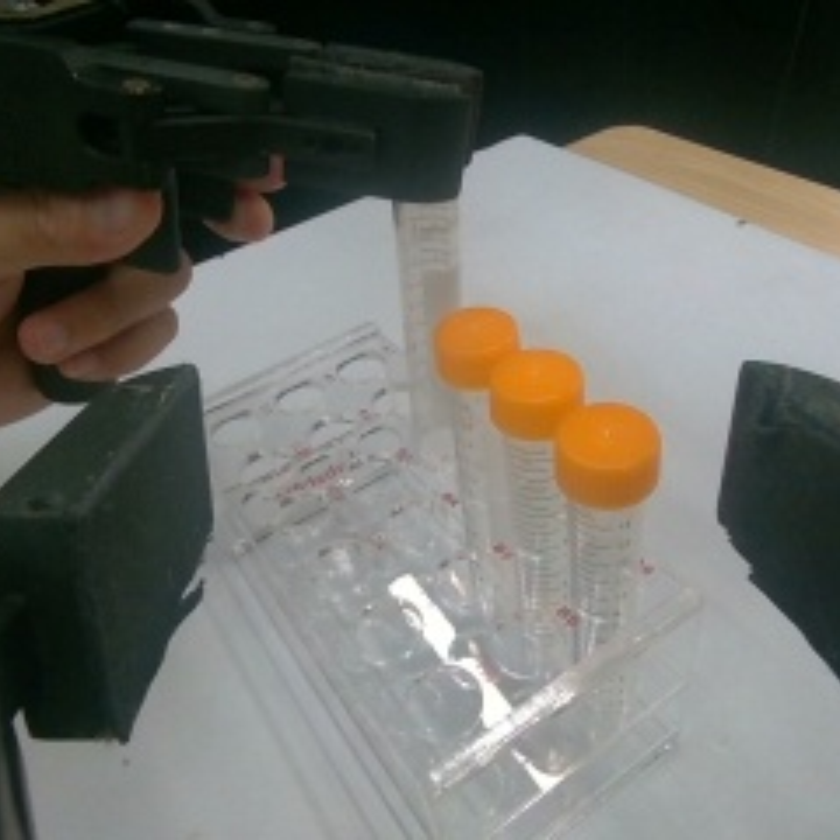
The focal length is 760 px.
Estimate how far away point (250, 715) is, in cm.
24.8
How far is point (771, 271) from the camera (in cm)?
39.6
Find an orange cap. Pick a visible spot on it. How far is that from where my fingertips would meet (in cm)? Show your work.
Where the fingertips would meet: at (472, 464), depth ~ 11.2 cm
Orange cap: at (607, 463), depth ~ 14.6 cm
Forward = object depth - fingertip depth = 14.6 - 11.2 = 3.4 cm
Right of the fingertips ~ 2.8 cm
Down from the fingertips ~ 0.2 cm
Straight-line distance = sqrt(forward**2 + right**2 + down**2) = sqrt(3.4**2 + 2.8**2 + 0.2**2) = 4.4 cm
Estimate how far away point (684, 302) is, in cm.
38.5
